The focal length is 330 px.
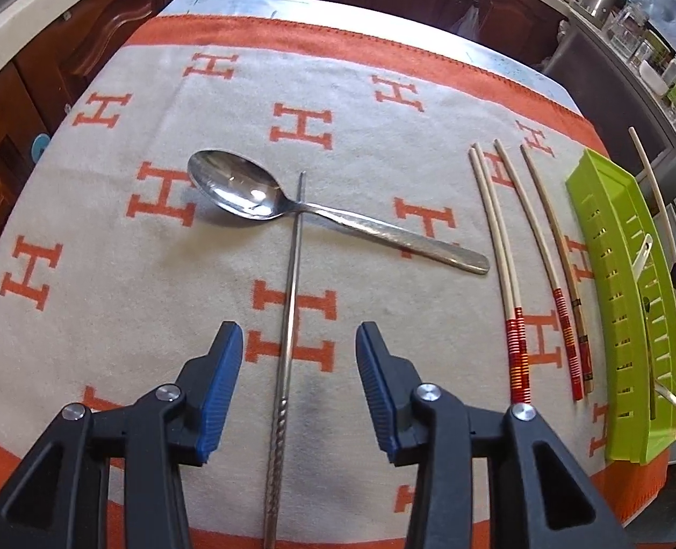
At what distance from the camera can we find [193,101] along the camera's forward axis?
0.216 m

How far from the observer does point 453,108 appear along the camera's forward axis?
0.280 metres

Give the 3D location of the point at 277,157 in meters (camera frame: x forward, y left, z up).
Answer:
(0.210, 0.040, 0.079)

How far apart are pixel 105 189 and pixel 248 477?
0.194m

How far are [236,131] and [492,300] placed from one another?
0.213m

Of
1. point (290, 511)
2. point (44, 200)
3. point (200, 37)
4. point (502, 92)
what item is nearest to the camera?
point (290, 511)

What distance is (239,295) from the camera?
0.560 feet

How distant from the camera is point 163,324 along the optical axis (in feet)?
0.507

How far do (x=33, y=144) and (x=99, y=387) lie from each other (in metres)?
0.295

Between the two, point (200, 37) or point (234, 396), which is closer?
point (234, 396)

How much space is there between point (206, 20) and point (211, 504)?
1.414ft

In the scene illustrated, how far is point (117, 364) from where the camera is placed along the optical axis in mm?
140

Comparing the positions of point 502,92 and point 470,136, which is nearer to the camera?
point 470,136

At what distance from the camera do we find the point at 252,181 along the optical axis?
18.0 centimetres

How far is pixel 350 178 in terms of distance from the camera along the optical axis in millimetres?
217

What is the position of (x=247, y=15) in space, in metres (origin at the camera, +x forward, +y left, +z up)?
(0.279, 0.094, 0.291)

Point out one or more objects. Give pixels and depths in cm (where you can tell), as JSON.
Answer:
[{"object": "steel spoon", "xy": [250, 188], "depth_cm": 17.9}, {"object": "metal chopstick", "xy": [290, 311], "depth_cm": 17.3}, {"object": "tray", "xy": [599, 225]}]

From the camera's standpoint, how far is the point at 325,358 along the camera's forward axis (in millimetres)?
169
